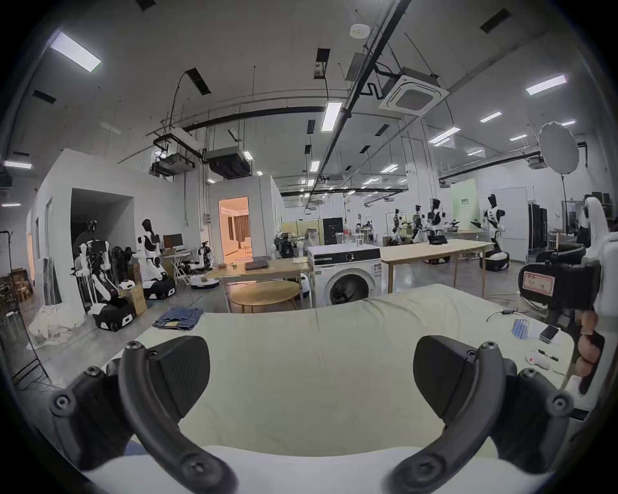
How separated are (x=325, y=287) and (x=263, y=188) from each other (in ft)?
17.92

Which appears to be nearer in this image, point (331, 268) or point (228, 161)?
point (331, 268)

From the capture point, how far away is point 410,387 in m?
0.38

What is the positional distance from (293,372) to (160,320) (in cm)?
84.2

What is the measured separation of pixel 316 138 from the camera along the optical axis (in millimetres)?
7136

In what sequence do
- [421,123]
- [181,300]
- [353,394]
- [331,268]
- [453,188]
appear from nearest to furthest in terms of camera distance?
[353,394] → [331,268] → [181,300] → [453,188] → [421,123]

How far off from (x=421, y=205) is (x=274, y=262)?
6.00 meters

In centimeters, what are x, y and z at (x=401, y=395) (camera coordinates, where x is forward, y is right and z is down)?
(36.2, 26.1, 41.9)

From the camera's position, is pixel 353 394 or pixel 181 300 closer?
pixel 353 394

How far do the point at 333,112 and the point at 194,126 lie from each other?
3.07 m

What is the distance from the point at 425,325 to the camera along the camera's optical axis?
68.1cm

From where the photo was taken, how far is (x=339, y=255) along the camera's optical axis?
1.44 meters

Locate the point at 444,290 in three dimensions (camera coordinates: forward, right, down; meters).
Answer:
(1.009, 0.923, 0.296)

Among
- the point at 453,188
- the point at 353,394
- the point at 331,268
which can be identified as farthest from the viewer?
the point at 453,188

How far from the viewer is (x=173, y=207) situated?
4664 mm

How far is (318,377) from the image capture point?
499 millimetres

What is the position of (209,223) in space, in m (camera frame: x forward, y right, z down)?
(5.760, -3.501, -0.835)

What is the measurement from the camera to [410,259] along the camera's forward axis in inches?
56.71

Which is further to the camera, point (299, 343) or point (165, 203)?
point (165, 203)

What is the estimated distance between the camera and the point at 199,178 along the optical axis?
5.09 m

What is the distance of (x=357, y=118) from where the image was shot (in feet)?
18.41

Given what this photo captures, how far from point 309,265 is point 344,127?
7.06m

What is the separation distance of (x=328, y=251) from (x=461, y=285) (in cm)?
244.4
